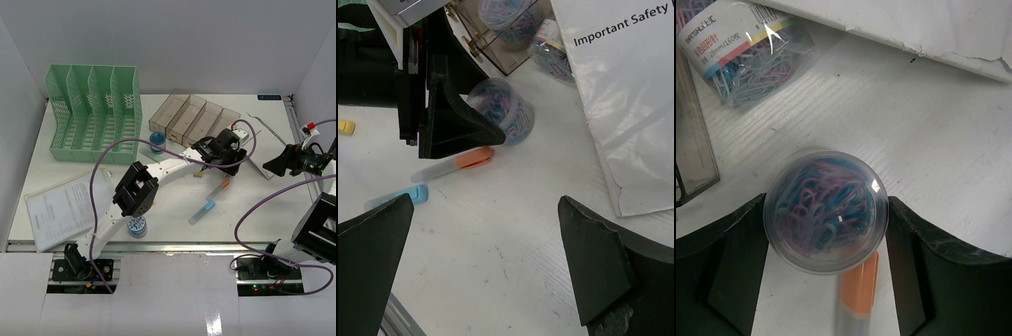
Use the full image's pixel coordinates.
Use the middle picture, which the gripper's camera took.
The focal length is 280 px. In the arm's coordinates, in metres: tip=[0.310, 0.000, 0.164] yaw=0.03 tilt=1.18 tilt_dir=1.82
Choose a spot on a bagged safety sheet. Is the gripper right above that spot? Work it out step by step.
Bagged safety sheet: pixel (650, 105)
Where the gripper would land: (560, 218)
Error right in the picture ≈ 0.091 m
Error up in the picture ≈ 0.090 m
Picture right, in the arm's axes = (cos(yaw), sin(yaw)) = (cos(0.03), sin(0.03)) = (1.000, 0.030)
Picture up, in the arm's axes = (-sin(yaw), cos(yaw)) = (-0.030, 1.000)
Move = error right × picture right + error up × picture up = 0.091 × (1.000, 0.030) + 0.090 × (-0.030, 1.000) = (0.088, 0.093) m
Target = tip + move = (0.310, 0.000) + (0.088, 0.093) = (0.398, 0.093) m
Length of the move = √(0.088² + 0.093²) = 0.128 m
Lined up (within 0.02 m)? 0.128 ≥ 0.02, so no
